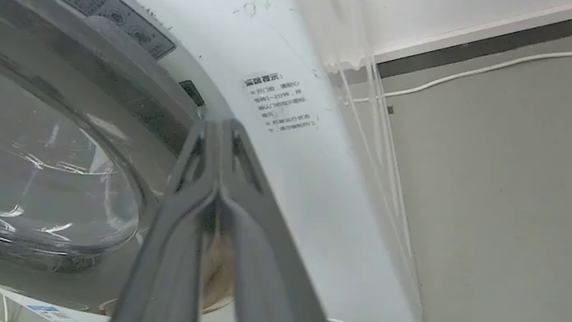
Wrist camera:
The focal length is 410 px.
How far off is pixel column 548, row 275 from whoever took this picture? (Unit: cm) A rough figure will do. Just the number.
60

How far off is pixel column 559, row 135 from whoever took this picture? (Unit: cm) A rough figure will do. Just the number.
72

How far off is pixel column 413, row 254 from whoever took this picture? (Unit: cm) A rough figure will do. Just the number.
68

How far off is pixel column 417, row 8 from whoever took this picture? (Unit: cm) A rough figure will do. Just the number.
79

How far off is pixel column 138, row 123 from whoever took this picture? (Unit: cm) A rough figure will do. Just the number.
18

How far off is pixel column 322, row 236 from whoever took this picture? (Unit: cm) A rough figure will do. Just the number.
36

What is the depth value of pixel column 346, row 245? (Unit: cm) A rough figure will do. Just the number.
37

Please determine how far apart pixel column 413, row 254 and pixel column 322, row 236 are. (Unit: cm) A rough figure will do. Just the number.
36

